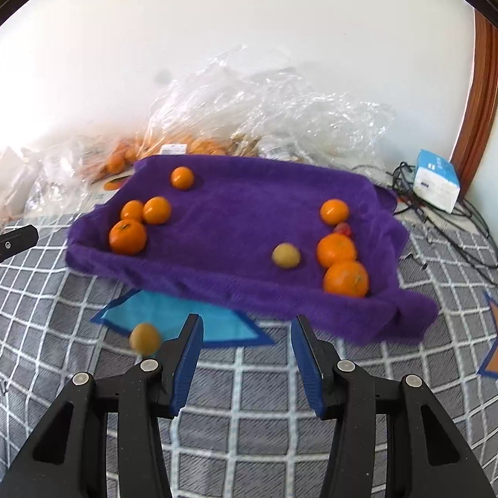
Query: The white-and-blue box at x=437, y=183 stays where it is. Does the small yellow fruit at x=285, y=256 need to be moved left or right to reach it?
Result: Right.
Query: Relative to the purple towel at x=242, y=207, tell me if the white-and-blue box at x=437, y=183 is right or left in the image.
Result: Right.
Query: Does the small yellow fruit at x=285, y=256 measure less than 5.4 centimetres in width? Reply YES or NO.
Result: YES.
